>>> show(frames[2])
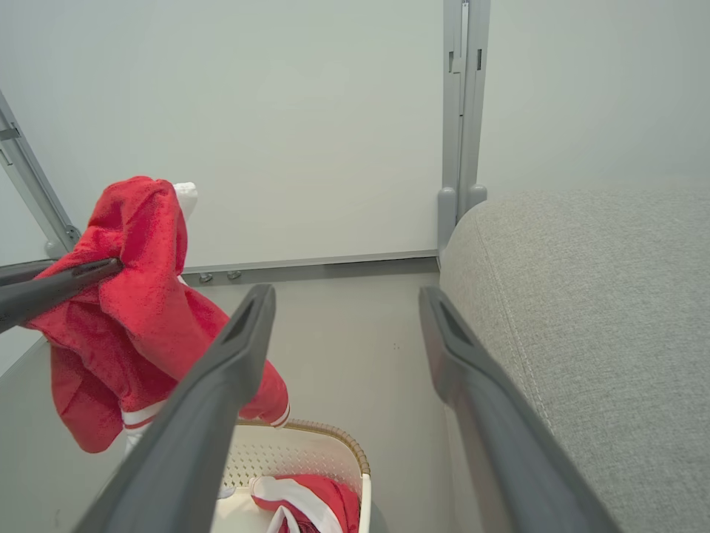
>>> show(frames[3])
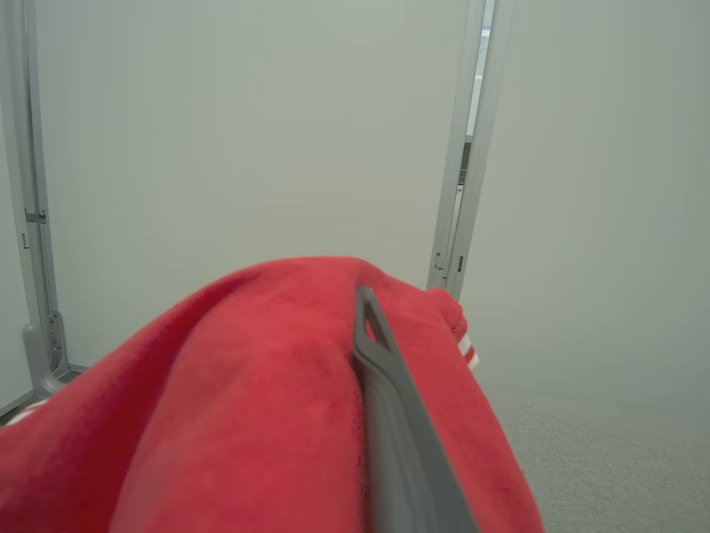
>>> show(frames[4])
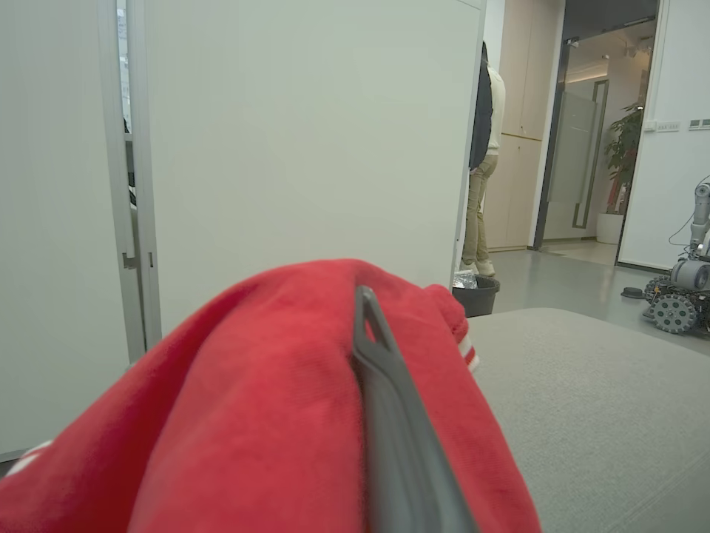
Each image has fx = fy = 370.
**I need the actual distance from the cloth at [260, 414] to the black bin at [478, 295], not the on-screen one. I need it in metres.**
About 1.518 m

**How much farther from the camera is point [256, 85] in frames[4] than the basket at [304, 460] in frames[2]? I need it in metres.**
0.375 m

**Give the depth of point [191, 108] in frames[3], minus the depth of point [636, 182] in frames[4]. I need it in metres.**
-2.690 m

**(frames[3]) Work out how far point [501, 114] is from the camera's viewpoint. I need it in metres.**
About 0.753 m

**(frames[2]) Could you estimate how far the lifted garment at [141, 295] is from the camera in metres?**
About 0.221 m

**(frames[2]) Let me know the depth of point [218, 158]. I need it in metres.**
About 0.809 m

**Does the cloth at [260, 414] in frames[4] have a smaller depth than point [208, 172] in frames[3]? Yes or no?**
Yes

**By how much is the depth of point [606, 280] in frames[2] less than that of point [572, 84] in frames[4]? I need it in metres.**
3.784 m

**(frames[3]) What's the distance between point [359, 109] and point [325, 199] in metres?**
About 0.203 m

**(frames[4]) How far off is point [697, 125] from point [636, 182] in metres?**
About 0.613 m

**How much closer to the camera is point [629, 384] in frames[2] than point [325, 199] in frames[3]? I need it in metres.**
0.574 m

